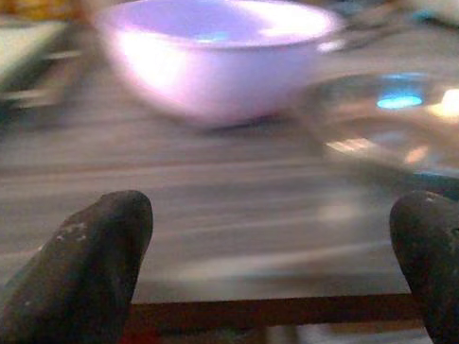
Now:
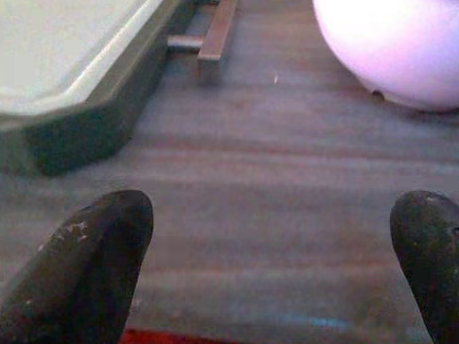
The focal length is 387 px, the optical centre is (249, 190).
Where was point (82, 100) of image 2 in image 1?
out of view
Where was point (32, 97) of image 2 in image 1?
out of view
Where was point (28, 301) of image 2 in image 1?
on the gripper
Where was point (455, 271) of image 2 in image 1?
on the gripper
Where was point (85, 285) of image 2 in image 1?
on the gripper
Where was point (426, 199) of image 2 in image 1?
on the gripper
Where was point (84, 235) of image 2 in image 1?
on the gripper
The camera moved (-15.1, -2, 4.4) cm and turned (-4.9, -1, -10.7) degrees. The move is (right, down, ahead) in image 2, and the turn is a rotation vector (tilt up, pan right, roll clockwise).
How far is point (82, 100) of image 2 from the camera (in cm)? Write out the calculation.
Same point in image 1: out of view, so can't triangulate
Depth by eye ≈ 13.9 cm
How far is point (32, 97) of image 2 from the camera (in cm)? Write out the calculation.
Same point in image 1: out of view, so can't triangulate
Depth by eye ≈ 13.8 cm
